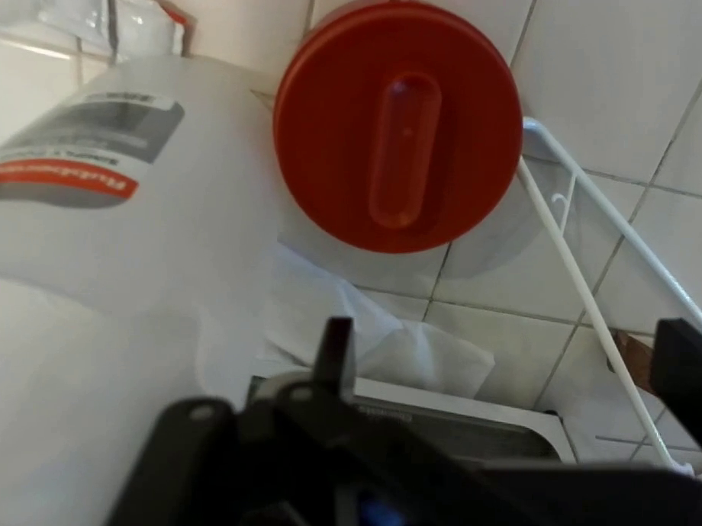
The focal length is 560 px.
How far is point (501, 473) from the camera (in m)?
0.094
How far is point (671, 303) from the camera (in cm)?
40.5
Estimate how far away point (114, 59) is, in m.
0.291
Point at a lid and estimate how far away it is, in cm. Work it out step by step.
Position in the image: (397, 109)
Endpoints: (279, 157), (517, 97)
Apparent size = √((517 - 279)² + (157 - 97)²) = 245 px
Physical size ≈ 11.1 cm
Distance = focal length × physical size / apparent size = 560 × 11.1 / 245 = 25.4 cm
